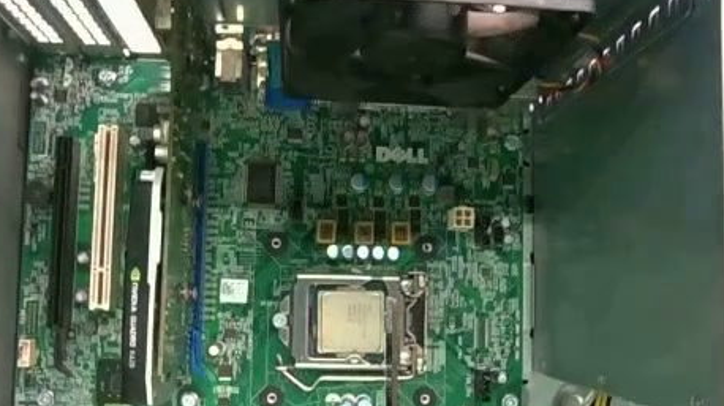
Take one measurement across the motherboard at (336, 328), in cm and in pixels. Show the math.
Physical size ≈ 24.7 cm
Opposite edges: (19, 307), (526, 341)
Size in the image = √((526 − 19)² + (341 − 307)²) = 508 px
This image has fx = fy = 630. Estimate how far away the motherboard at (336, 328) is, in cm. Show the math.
Distance from the camera = focal length × physical size / size in the image = 630 × 24.7 / 508 = 30.6 cm
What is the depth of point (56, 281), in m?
0.29
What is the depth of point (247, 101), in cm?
30.9
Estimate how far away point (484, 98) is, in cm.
25.8
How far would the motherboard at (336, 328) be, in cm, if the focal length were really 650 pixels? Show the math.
Distance from the camera = focal length × physical size / size in the image = 650 × 24.7 / 508 = 31.6 cm
